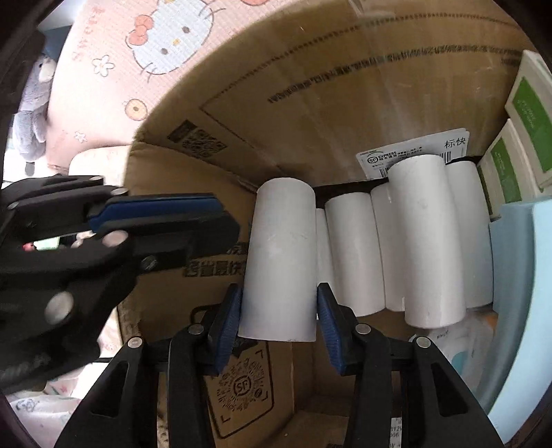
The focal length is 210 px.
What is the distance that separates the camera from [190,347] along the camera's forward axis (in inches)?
2.69

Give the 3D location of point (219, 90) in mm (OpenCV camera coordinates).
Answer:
(-23, -59, 71)

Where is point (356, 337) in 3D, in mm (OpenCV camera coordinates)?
(33, 43, 74)

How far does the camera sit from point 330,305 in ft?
0.332

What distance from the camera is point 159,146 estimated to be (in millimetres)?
100

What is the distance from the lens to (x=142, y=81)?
0.940 ft

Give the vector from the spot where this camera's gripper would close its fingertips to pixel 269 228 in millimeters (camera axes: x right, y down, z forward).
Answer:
(-5, -39, 1)

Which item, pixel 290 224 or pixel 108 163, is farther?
pixel 108 163

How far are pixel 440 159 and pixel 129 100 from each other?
54.5 cm

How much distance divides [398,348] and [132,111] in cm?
58.0

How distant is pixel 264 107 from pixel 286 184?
0.060 m

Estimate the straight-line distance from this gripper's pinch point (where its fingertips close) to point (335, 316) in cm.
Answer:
4.6

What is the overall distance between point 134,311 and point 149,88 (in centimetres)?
44.9

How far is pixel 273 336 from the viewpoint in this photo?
0.101 m

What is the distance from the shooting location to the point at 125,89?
290 mm

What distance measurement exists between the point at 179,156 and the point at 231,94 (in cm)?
5.3

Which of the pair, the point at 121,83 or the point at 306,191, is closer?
the point at 306,191

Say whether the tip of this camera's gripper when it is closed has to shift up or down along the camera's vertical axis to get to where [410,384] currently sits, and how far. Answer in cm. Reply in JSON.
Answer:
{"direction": "down", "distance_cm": 2.2}

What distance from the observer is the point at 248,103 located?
0.081 m

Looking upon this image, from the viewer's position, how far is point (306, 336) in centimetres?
10.6

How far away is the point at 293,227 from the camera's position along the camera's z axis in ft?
0.423

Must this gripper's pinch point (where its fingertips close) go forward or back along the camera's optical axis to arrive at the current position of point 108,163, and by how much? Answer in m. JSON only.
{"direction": "forward", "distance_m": 0.287}

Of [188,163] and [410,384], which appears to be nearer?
[410,384]

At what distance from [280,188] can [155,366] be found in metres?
0.124

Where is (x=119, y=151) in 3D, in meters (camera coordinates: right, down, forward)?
(-0.422, -0.217, 0.430)

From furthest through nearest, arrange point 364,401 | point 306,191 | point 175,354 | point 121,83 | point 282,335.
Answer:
point 121,83, point 306,191, point 282,335, point 175,354, point 364,401

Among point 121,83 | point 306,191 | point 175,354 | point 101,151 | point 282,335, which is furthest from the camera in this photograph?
point 101,151
